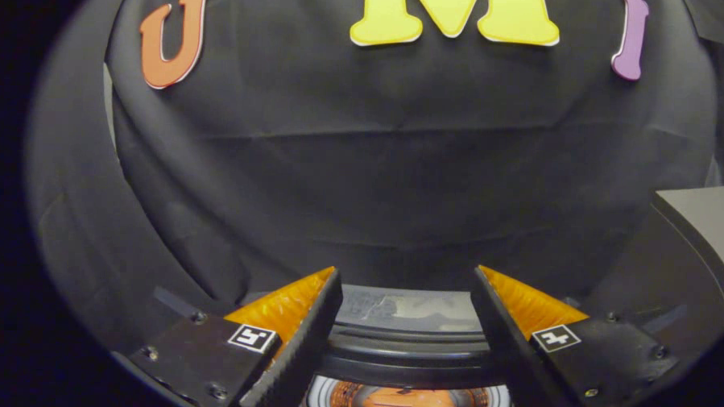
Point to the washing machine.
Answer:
(403, 355)

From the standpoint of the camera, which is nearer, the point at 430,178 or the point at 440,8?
the point at 440,8

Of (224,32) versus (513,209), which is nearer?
(224,32)

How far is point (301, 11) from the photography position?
1.081 ft

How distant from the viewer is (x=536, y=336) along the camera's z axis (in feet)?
0.216

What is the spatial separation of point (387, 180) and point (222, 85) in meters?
0.446

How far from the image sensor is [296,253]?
77.9cm

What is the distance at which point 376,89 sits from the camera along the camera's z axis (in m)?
0.408

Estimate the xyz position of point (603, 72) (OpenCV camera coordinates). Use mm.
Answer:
(468, -286, 272)

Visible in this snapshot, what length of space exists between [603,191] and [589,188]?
6.1 cm

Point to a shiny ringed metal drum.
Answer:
[322, 402]

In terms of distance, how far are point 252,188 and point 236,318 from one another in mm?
590

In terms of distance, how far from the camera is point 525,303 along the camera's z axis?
0.318ft

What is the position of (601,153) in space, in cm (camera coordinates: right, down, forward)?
(54.8, -11.4, 39.5)

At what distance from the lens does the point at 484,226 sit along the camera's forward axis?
0.590 metres

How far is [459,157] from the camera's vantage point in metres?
0.472

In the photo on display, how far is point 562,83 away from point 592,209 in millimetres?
429

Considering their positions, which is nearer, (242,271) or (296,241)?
(296,241)

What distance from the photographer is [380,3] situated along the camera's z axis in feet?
0.967
